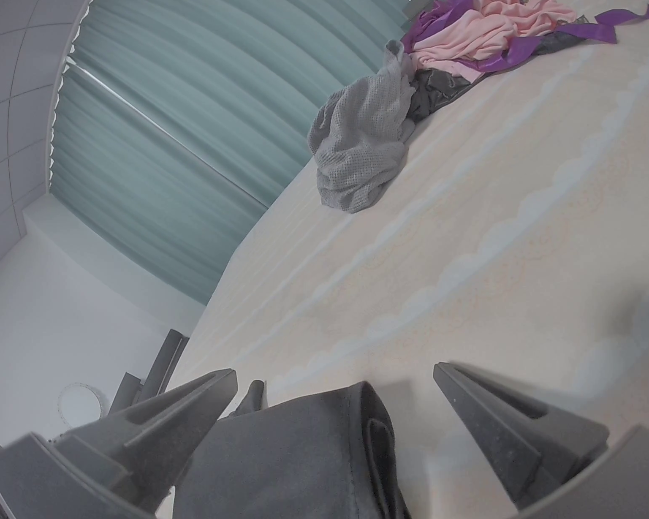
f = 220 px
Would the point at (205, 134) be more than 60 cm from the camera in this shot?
Yes.

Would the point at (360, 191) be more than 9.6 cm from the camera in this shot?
Yes.

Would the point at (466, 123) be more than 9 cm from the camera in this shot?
Yes.

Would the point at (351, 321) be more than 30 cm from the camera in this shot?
No.

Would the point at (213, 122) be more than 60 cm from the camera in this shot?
Yes.

